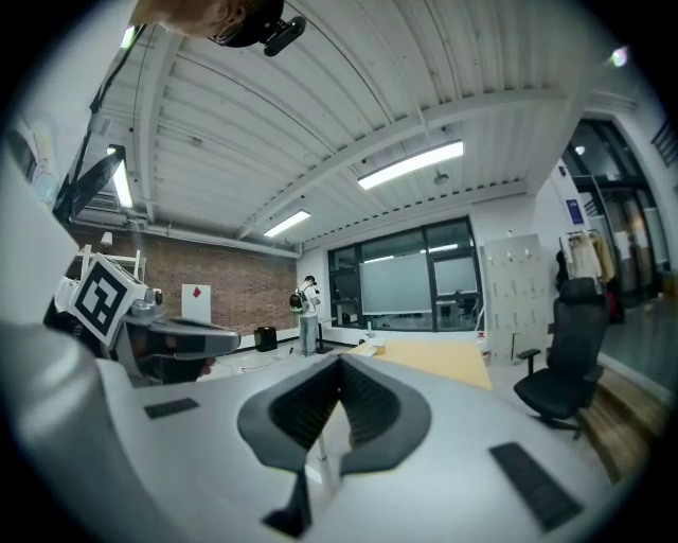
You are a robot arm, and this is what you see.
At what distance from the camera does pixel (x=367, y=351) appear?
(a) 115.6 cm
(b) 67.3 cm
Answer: a
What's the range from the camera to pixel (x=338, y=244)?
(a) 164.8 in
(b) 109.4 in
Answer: a
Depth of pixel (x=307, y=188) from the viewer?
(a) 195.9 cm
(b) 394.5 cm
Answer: a
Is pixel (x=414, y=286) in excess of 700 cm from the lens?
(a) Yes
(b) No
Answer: b
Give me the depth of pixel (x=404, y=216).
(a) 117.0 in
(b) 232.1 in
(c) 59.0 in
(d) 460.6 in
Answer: a
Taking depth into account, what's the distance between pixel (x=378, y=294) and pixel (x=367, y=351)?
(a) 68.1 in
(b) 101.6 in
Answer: b
